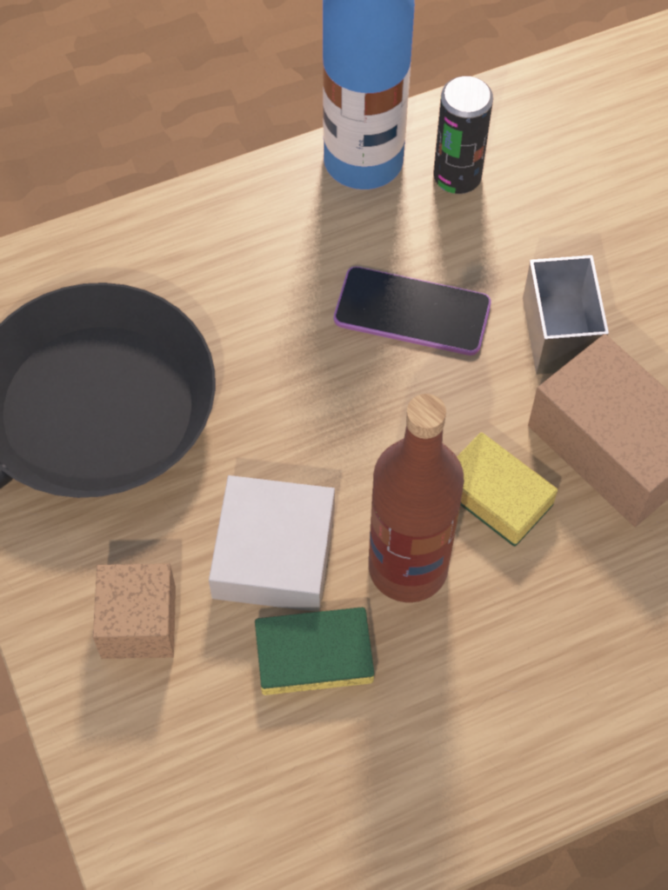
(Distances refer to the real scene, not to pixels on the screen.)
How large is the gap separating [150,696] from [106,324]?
397 millimetres

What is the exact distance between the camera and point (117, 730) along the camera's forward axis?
135.1 centimetres

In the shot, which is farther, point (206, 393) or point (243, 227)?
point (243, 227)

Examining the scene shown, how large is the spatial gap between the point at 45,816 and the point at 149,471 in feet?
3.09

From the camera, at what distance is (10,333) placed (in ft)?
4.93

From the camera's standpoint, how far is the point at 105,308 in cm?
153.1

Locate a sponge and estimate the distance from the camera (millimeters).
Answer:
[503, 489], 1425 millimeters

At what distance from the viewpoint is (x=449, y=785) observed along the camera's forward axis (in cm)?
132.9

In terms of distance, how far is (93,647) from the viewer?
54.60 inches

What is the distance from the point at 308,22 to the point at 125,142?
17.52 inches

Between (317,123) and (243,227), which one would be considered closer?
(243,227)

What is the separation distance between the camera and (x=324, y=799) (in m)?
1.32

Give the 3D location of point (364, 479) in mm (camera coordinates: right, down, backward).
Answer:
(30, 33, -1467)

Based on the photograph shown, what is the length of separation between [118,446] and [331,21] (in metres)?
0.46

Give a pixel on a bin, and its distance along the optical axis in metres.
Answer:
[562,310], 1.554 metres

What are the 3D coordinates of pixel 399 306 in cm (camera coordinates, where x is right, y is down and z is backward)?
(6.7, -14.2, -155.0)

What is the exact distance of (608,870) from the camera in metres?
2.18

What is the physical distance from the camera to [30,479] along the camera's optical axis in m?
1.43

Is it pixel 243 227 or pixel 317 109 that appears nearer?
pixel 243 227
